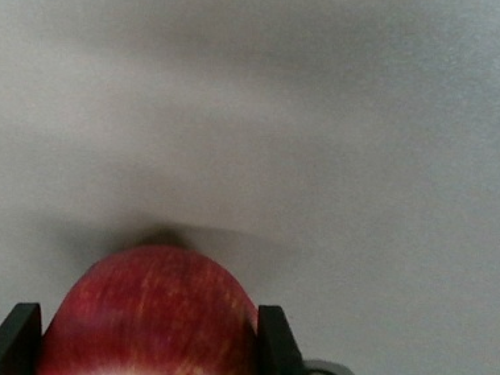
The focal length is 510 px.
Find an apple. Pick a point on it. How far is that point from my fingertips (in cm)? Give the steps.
Where the fingertips would meet: pixel (147, 343), depth ≈ 16.4 cm
Apple: pixel (147, 362), depth ≈ 13.2 cm
Ahead = object depth - fingertip depth = 13.2 - 16.4 = -3.2 cm
Right of the fingertips ≈ 0.2 cm
Down from the fingertips ≈ -0.7 cm
Distance = sqrt(ahead^2 + right^2 + down^2) = sqrt((-3.2)^2 + 0.2^2 + (-0.7)^2) = 3.3 cm
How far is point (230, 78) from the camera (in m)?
0.17
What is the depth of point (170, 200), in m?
0.19
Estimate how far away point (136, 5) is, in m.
0.16
